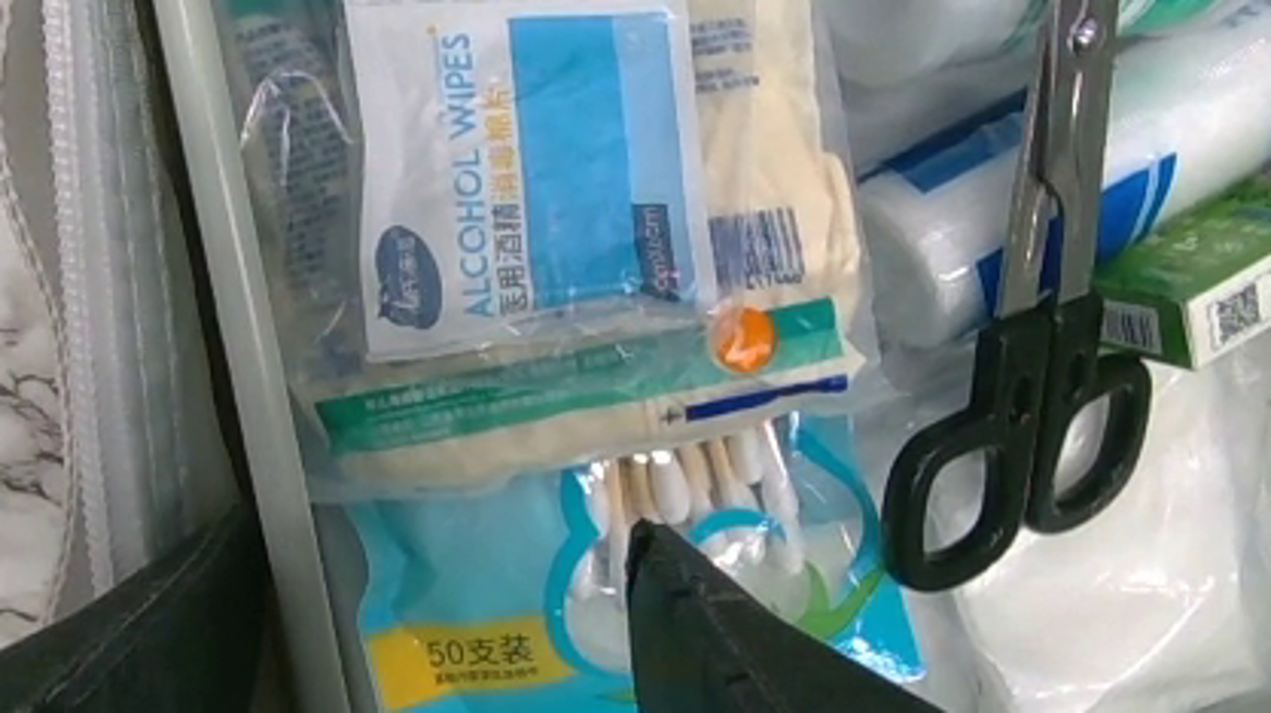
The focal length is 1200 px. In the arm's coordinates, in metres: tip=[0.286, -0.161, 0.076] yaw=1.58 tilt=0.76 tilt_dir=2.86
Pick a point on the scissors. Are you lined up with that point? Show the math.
Scissors: at (1043, 373)
Where the gripper would land, going straight down: (374, 498)
Error right in the image ~ 0.108 m
Error up in the image ~ 0.016 m
Image right, in the arm's axes = (cos(yaw), sin(yaw)) = (cos(1.58), sin(1.58)) = (-0.009, 1.000)
Image up, in the arm's axes = (-sin(yaw), cos(yaw)) = (-1.000, -0.009)
Move = error right * image right + error up * image up = 0.108 * (-0.009, 1.000) + 0.016 * (-1.000, -0.009) = (-0.017, 0.108) m
Target = tip + move = (0.286, -0.161) + (-0.017, 0.108) = (0.269, -0.053) m
Length of the move = sqrt((-0.017)**2 + 0.108**2) = 0.109 m
Lined up (within 0.02 m)? 0.109 >= 0.02, so no
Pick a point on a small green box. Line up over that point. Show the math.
Small green box: at (1238, 266)
Where the gripper would land, going straight down: (374, 498)
Error right in the image ~ 0.141 m
Error up in the image ~ 0.034 m
Image right, in the arm's axes = (cos(yaw), sin(yaw)) = (cos(1.58), sin(1.58)) = (-0.009, 1.000)
Image up, in the arm's axes = (-sin(yaw), cos(yaw)) = (-1.000, -0.009)
Move = error right * image right + error up * image up = 0.141 * (-0.009, 1.000) + 0.034 * (-1.000, -0.009) = (-0.035, 0.141) m
Target = tip + move = (0.286, -0.161) + (-0.035, 0.141) = (0.251, -0.020) m
Length of the move = sqrt((-0.035)**2 + 0.141**2) = 0.145 m
Already lined up (within 0.02 m)? 0.145 >= 0.02, so no
